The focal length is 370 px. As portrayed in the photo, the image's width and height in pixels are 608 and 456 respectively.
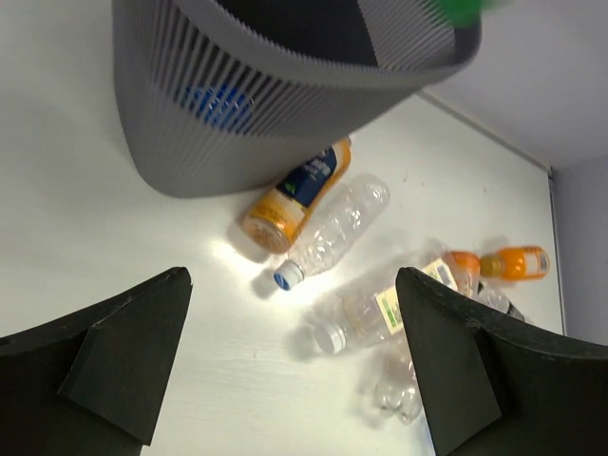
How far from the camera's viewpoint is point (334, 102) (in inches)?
9.59

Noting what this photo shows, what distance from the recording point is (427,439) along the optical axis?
0.529 meters

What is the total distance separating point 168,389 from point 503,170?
0.760 meters

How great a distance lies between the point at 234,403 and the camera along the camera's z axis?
413mm

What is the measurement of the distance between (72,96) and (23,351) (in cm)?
42.8

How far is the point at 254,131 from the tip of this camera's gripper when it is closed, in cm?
15.2

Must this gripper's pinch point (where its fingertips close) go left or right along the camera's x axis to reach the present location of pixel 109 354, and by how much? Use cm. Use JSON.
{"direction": "left", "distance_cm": 4.2}

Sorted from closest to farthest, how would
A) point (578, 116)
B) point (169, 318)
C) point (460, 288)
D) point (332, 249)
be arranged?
1. point (169, 318)
2. point (332, 249)
3. point (460, 288)
4. point (578, 116)

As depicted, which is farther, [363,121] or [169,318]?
[363,121]

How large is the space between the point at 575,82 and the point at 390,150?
0.370 m

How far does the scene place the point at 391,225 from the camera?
590 mm

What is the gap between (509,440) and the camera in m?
0.072

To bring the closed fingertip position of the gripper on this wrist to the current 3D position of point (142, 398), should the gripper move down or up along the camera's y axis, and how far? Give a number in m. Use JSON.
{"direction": "down", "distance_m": 0.032}

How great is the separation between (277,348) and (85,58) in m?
0.403

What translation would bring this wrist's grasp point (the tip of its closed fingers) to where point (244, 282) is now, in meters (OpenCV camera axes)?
(-0.069, 0.043, 0.300)

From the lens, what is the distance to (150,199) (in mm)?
418

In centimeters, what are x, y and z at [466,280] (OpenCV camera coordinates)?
(24.2, 7.1, 55.9)

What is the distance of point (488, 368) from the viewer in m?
0.075

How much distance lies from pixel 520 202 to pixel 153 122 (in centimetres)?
76.9

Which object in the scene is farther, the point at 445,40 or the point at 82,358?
the point at 445,40

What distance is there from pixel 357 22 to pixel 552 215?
2.421ft

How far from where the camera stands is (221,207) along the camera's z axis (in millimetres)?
457

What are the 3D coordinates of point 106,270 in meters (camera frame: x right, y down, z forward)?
(-0.206, 0.038, 0.381)

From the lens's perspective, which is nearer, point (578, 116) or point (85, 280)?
point (85, 280)

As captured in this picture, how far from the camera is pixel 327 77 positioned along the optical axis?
0.191 metres

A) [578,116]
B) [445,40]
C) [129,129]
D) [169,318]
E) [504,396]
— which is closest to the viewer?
[504,396]

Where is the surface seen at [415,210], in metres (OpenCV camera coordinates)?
(0.183, -0.039, 0.625)
